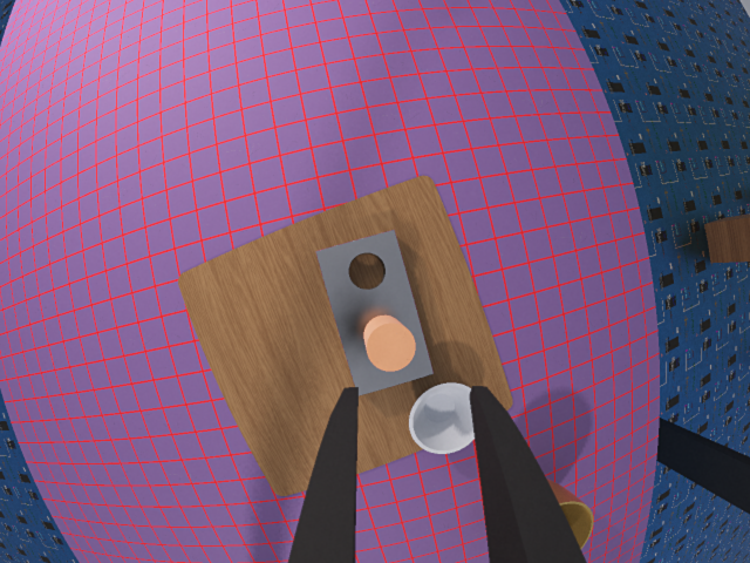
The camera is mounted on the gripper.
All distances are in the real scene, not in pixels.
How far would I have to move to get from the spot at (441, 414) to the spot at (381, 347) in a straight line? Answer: 6.3 inches
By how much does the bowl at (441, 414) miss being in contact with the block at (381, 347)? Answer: 0.6 inches
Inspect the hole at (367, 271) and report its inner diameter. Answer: 1.6 inches
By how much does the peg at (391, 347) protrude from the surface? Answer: 2.7 inches
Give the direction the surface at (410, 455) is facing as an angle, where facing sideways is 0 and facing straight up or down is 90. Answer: 83°
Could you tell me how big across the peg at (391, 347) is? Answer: 1.7 inches
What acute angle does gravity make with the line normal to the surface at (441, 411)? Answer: 0°
